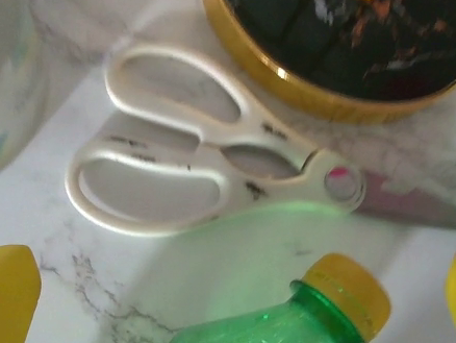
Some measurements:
> How far away from the fingertips is the scissors at (220, 155)?
~8 centimeters
> How far is the green bottle at (271, 342) from the end of the gripper fingers?
~4 centimeters
